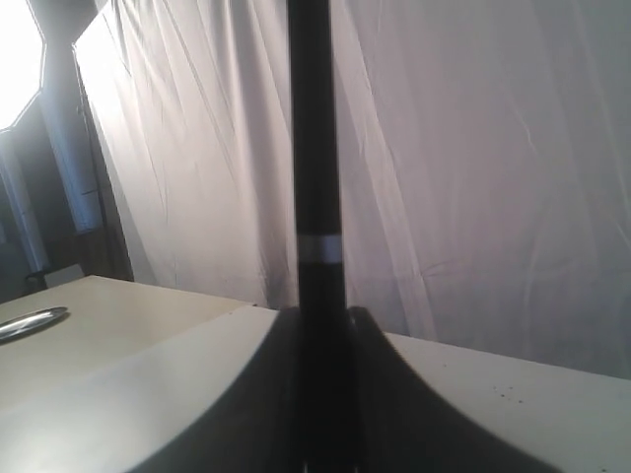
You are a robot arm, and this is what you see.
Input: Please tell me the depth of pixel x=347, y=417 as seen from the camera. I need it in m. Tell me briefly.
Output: Estimated at 0.10 m.
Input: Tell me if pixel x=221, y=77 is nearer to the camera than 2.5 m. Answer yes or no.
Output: yes
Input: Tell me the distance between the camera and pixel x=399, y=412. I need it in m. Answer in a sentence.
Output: The camera is 0.08 m from pixel x=399, y=412.
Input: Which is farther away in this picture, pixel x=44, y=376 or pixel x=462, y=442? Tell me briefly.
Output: Probably pixel x=44, y=376.
